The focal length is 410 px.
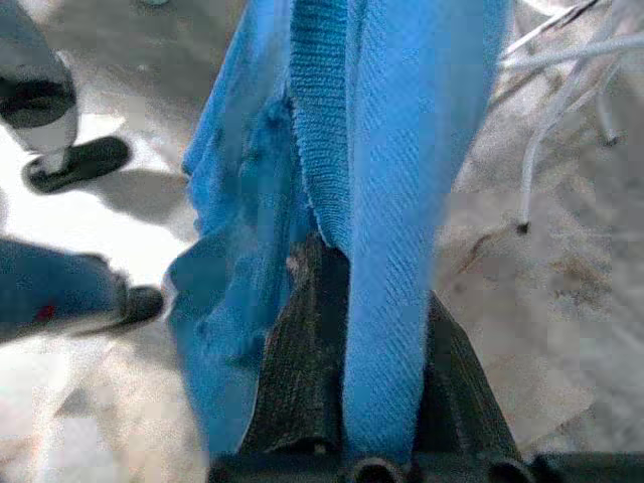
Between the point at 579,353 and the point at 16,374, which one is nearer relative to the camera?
the point at 16,374

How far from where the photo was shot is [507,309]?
1.002 m

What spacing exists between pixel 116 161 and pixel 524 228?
37.81 inches

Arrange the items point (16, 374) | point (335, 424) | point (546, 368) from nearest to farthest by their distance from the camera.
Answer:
point (335, 424), point (16, 374), point (546, 368)

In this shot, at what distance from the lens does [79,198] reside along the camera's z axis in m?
0.769

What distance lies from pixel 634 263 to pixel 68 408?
1412 millimetres

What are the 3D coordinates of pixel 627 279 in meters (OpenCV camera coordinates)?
(0.849, 0.114, 1.127)

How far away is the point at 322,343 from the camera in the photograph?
0.064 meters

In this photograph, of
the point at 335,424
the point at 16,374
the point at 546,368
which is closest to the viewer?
the point at 335,424

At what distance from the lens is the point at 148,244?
31.07 inches

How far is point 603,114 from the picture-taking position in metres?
1.189

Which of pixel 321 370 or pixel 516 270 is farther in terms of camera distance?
pixel 516 270

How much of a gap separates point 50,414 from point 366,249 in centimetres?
85.6

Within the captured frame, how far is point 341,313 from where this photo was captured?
0.229ft

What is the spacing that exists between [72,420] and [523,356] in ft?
3.180

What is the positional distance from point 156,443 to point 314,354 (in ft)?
2.697

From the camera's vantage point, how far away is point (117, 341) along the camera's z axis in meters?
0.753

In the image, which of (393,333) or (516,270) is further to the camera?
(516,270)

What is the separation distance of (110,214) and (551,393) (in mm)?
1081

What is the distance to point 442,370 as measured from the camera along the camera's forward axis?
60 mm

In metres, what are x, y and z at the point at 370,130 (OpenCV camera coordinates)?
(0.007, -0.016, 0.062)

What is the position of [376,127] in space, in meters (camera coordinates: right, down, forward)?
(0.008, -0.017, 0.061)

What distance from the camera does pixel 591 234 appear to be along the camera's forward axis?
111.7cm
